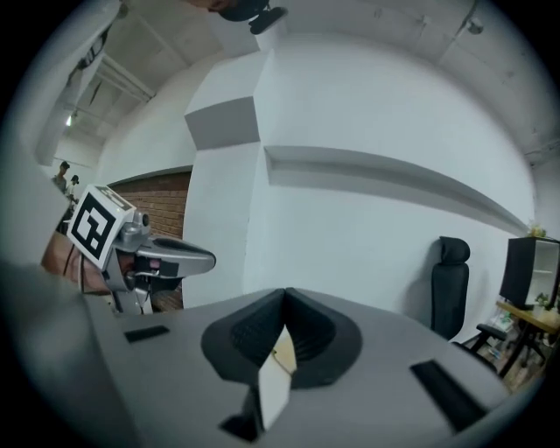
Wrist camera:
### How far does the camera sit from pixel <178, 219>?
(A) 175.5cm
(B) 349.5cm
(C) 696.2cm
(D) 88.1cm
(D) 88.1cm

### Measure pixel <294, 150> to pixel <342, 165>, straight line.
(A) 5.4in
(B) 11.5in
(B) 11.5in

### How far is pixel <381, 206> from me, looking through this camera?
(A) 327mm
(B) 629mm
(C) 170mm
(B) 629mm

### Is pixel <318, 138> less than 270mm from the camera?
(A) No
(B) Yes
(A) No

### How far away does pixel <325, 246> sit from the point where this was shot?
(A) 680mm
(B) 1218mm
(A) 680mm

